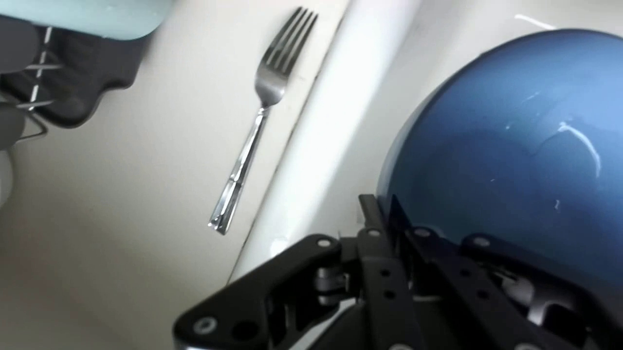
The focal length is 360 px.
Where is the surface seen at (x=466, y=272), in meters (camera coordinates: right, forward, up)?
(0.041, 0.097, -0.026)

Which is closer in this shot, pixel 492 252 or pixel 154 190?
pixel 492 252

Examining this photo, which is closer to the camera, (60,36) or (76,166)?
(60,36)

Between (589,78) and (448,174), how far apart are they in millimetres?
71

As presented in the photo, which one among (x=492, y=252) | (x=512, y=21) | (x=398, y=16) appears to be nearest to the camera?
(x=492, y=252)

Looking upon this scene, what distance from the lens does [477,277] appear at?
95 millimetres

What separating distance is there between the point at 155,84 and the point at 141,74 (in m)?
0.017

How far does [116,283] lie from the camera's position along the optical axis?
0.388 metres

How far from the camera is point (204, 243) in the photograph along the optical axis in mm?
342

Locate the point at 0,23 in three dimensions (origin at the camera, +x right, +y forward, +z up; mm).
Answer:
(-189, 216, 93)

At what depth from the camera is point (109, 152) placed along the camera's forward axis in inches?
13.92

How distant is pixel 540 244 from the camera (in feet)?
0.608

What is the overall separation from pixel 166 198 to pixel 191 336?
28.8 cm

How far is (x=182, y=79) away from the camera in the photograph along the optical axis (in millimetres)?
308

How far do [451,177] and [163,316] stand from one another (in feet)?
1.096

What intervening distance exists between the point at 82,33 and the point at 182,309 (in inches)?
10.65

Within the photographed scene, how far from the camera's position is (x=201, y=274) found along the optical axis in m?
0.351

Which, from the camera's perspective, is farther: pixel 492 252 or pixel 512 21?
pixel 512 21

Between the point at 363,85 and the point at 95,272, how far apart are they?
0.354 meters

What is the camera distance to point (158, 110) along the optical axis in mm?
324

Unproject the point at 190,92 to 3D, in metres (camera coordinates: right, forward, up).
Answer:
(-0.107, 0.309, 0.073)

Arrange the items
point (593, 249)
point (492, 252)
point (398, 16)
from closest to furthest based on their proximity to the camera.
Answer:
point (492, 252), point (593, 249), point (398, 16)

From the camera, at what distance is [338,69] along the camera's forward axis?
0.855ft
